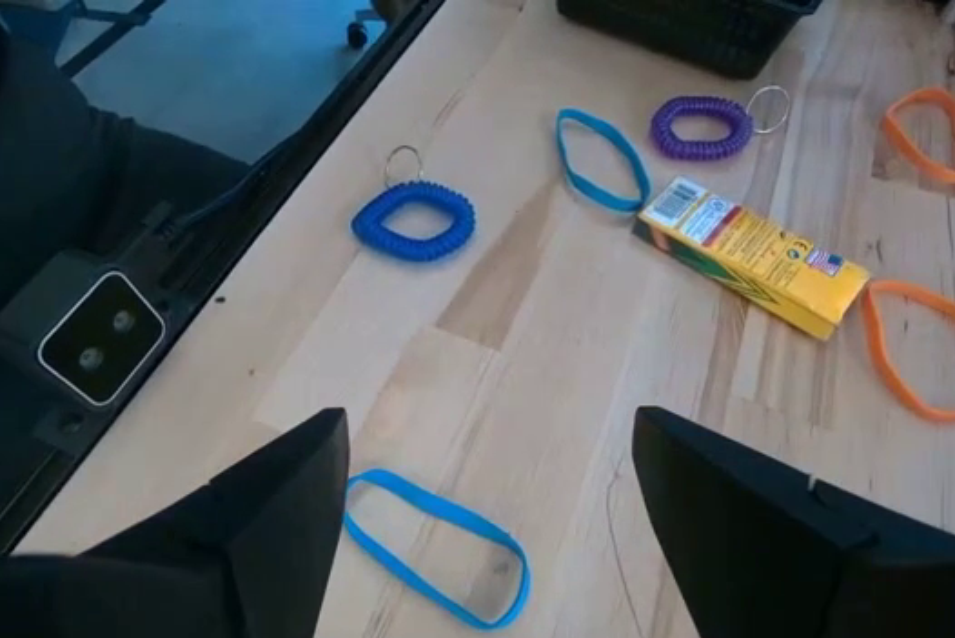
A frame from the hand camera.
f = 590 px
### Give me the width of the blue coil seen at (425, 193), please. Answer in cm.
5.2 centimetres

### So how far away from us is the purple coil seen at (723, 109) in this picture, in cm?
32.2 centimetres

### Tell me how far into the scene the blue coil seen at (425, 193) sits, measured from the camera. Answer in cm.
29.3 centimetres

